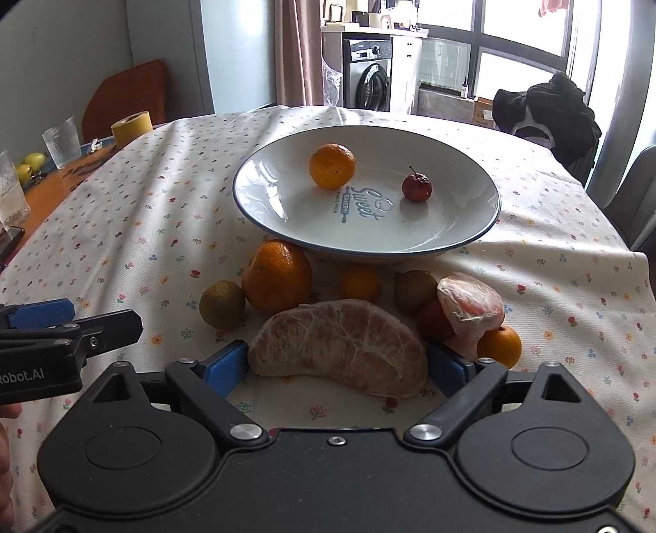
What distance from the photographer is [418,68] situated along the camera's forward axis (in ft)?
7.05

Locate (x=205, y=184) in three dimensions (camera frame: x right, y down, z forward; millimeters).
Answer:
(-135, -89, 284)

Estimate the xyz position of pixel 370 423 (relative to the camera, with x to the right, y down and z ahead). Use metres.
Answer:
(0.015, 0.070, 0.128)

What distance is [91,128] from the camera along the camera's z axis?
2.673ft

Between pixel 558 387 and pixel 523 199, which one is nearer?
pixel 558 387

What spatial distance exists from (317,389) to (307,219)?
0.13 metres

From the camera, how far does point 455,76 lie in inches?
85.64

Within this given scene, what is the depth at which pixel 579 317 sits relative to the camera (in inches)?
6.32

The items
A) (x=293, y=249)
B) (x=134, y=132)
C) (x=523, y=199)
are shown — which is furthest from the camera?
(x=134, y=132)

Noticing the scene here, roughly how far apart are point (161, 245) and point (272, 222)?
0.10m

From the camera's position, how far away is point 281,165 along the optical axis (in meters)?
0.26

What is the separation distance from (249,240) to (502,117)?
44.47 inches

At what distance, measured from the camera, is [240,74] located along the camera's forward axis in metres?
0.88

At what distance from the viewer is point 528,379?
7.6 centimetres

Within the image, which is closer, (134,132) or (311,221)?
(311,221)

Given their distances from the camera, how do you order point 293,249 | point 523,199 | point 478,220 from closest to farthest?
point 293,249, point 478,220, point 523,199

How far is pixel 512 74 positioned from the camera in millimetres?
1850

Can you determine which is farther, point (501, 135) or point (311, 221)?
point (501, 135)

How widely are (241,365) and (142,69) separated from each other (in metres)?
1.23

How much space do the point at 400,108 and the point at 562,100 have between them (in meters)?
1.58

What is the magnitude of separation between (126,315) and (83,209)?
263mm

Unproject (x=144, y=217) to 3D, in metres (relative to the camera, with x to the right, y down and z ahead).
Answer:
(-0.172, -0.049, 0.232)

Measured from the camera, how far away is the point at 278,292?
0.15m
